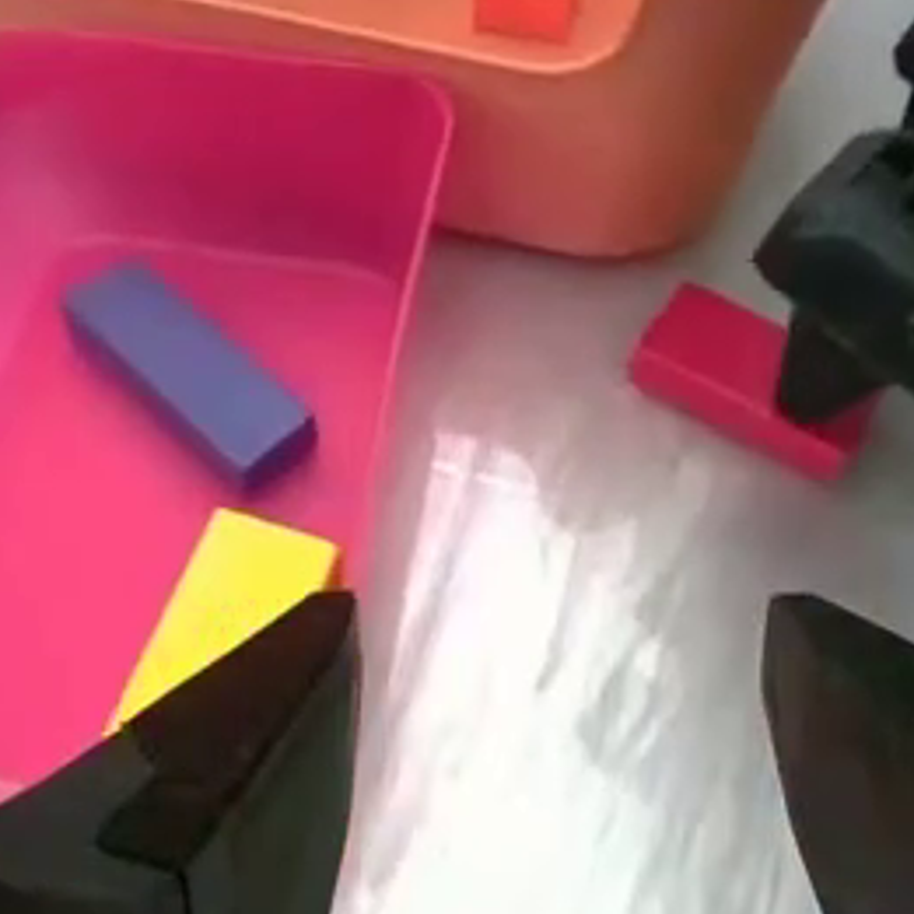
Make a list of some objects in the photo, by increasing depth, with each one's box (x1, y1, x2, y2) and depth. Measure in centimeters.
- yellow block: [109, 508, 336, 732], 23.4 cm
- blue block: [60, 263, 315, 490], 28.1 cm

